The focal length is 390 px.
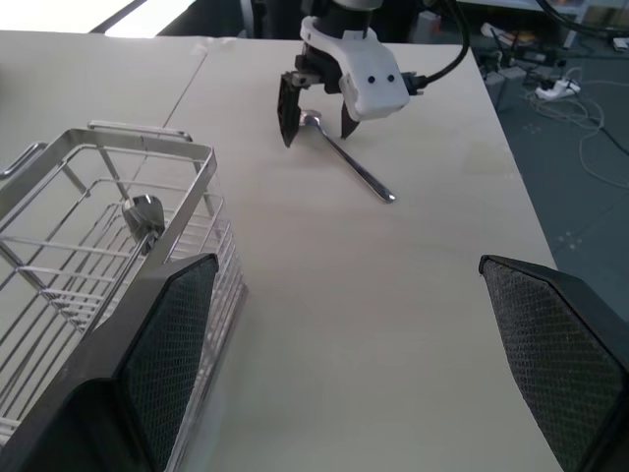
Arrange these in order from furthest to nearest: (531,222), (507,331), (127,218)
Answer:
1. (531,222)
2. (127,218)
3. (507,331)

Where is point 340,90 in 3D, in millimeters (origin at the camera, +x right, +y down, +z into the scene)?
(25, -139, 357)

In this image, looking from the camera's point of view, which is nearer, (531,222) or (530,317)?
(530,317)

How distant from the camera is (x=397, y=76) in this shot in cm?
31.6

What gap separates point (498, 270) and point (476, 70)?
0.53m

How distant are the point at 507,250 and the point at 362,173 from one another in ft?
0.48

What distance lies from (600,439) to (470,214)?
1.015 ft

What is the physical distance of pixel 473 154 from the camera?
0.41m

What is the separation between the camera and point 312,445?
0.751 feet

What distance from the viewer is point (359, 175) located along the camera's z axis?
38.5cm

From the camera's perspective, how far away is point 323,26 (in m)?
0.32

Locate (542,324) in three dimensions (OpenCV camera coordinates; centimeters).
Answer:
(4.5, 1.7, 7.6)

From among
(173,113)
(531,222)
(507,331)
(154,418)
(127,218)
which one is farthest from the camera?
(173,113)

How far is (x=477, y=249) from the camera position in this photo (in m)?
0.32

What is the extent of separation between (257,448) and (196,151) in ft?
0.57

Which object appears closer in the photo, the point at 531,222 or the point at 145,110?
the point at 531,222

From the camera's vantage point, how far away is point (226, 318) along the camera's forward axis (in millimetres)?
275

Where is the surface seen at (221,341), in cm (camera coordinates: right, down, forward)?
(-6.4, 7.0, 26.8)

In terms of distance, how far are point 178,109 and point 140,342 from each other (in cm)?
45.6

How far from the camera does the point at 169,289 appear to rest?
0.07 metres

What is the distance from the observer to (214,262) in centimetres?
10.3

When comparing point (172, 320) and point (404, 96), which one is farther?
point (404, 96)

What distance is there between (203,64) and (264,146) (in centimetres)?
21.4
